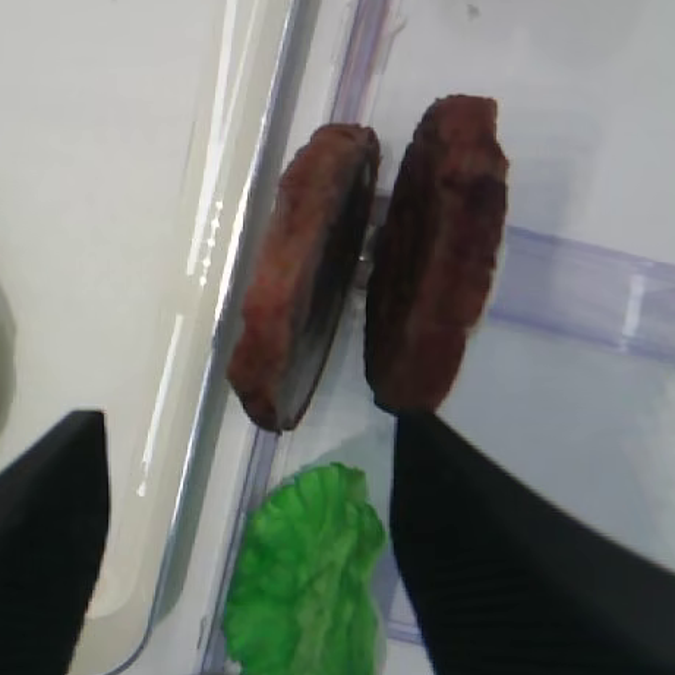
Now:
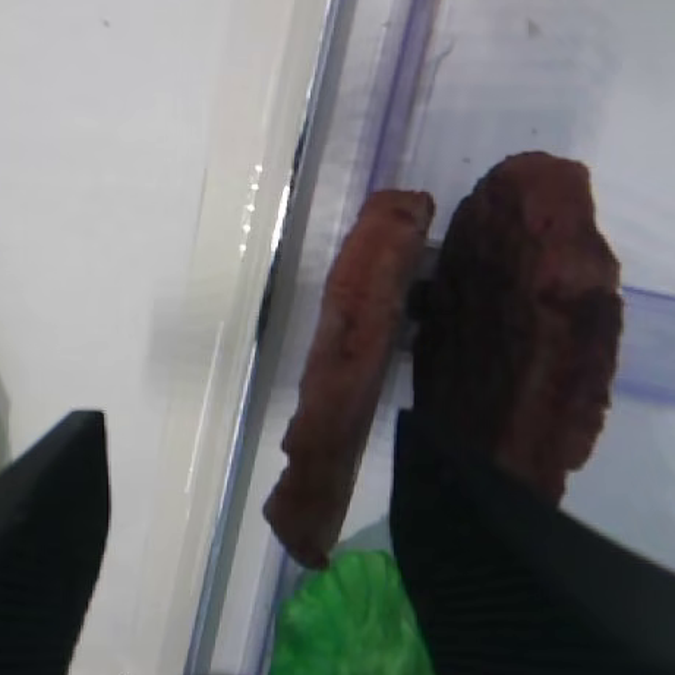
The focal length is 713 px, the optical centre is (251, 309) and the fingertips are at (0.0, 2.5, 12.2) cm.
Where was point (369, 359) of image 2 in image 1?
[309, 232]
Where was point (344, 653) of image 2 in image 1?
[304, 560]
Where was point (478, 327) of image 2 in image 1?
[408, 236]
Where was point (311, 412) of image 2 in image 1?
[262, 278]
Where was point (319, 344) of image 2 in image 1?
[271, 226]
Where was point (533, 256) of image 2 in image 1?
[442, 158]
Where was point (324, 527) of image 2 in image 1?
[272, 379]
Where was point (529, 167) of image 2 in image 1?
[450, 103]
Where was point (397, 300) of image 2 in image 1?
[334, 191]
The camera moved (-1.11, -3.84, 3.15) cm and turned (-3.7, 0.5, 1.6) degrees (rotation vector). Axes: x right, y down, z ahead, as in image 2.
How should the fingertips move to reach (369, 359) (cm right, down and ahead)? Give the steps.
Match in image 1: (309, 232)
Lens distortion: small
Without the rotation = (309, 232) rotated by (3.7, -0.5, -1.6) degrees = (300, 184)
Parallax in y = 184 - 359 = -175 px
Pixels from centre = 184 - 309 = -125 px
Depth = (focal length * move down - pixels from centre * move ahead) / parallax = (713 * (-3.84) - (-125) * 3.15) / (-175) = (-2737.92 - (-393.75)) / (-175) = -2344.17 / (-175) = 13.4 cm
Right of the camera = (x - centre x) * depth / focal length = (369 - 251) * 13.4 / 713 = 2.2 cm
Down from the camera = (y - centre y) * depth / focal length = (359 - 309) * 13.4 / 713 = 0.9 cm
Offset = (right, down, depth) - fingertips = (2.2, 0.9, 13.4) - (0.0, 2.5, 12.2) = (2.2, -1.6, 1.2) cm
Between the fingers? no
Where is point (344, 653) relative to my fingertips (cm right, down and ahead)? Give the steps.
Match in image 1: (304, 560)
Lens distortion: small
Without the rotation = (304, 560) rotated by (3.7, -0.5, -1.6) degrees = (303, 508)
Parallax in y = 508 - 653 = -145 px
Pixels from centre = 508 - 309 = 199 px
Depth = (focal length * move down - pixels from centre * move ahead) / parallax = (713 * (-3.84) - 199 * 3.15) / (-145) = (-2737.92 - 626.85) / (-145) = -3364.77 / (-145) = 23.2 cm
Right of the camera = (x - centre x) * depth / focal length = (344 - 251) * 23.2 / 713 = 3.0 cm
Down from the camera = (y - centre y) * depth / focal length = (653 - 309) * 23.2 / 713 = 11.2 cm
Offset = (right, down, depth) - fingertips = (3.0, 11.2, 23.2) - (0.0, 2.5, 12.2) = (3.0, 8.7, 11.0) cm
Between the fingers? no
